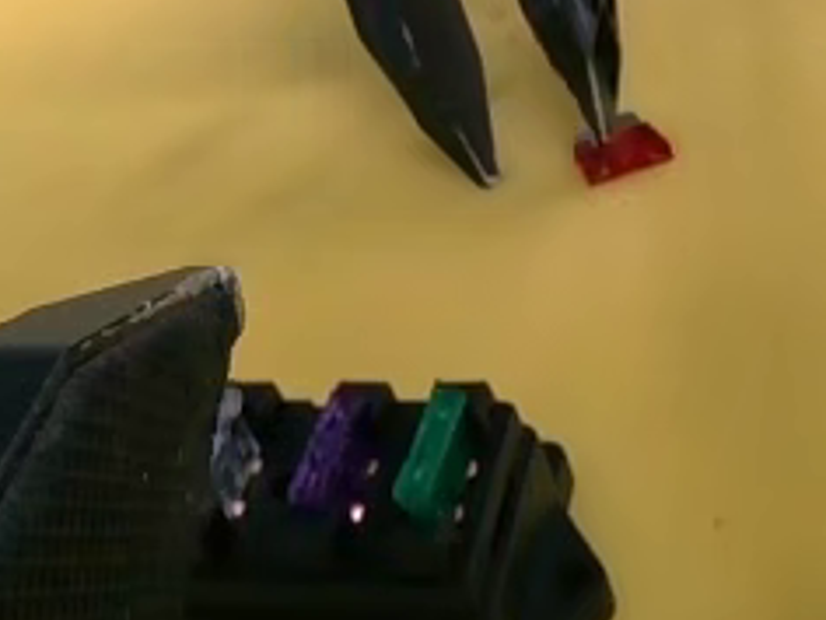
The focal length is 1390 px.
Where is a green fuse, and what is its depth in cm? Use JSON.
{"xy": [432, 474], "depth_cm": 17.8}
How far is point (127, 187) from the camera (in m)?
0.308
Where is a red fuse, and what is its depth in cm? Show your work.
Pixel: (635, 141)
Edge pixels: (580, 162), (663, 135)
Size in the image = √((663 - 580)² + (162 - 135)²) = 87 px
Actual size ≈ 1.8 cm
Distance = focal length · actual size / size in the image = 1390 · 1.8 / 87 = 28.8 cm
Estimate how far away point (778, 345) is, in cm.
23.1
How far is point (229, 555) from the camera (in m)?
0.183
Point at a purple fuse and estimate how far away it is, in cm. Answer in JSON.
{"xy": [334, 471], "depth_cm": 18.3}
